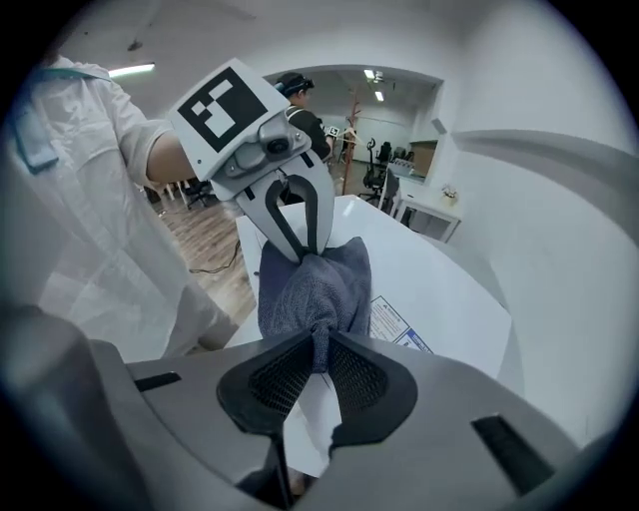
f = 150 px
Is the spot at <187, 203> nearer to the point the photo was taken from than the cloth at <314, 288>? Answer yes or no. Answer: No.
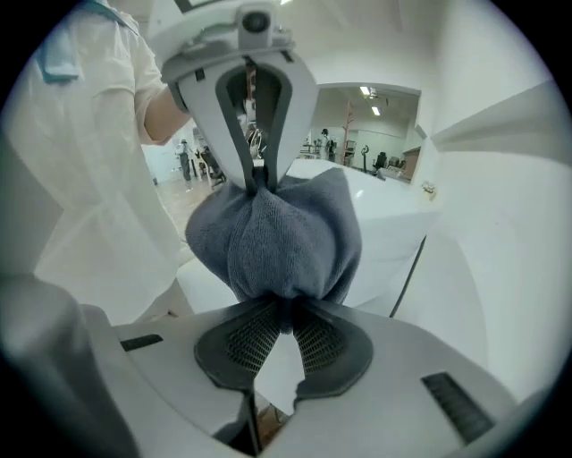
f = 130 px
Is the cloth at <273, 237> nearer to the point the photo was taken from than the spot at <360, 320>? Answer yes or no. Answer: No.
